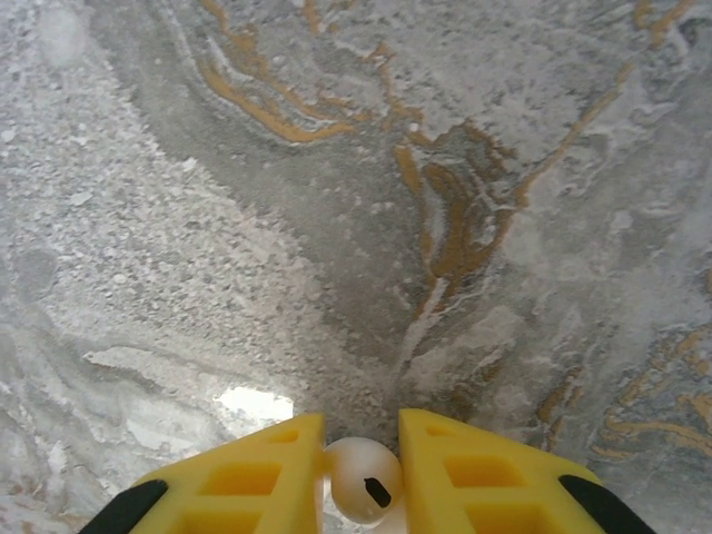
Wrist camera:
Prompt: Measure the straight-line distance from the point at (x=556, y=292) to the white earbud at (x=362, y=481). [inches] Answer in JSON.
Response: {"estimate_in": 2}

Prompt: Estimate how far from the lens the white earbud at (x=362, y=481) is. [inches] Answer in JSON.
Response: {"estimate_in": 3}

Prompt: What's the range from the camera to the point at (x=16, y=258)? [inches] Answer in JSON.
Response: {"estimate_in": 4}

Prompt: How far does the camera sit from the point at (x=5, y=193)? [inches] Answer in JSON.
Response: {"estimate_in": 4}

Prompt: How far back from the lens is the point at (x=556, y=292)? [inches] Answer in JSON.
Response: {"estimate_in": 3}

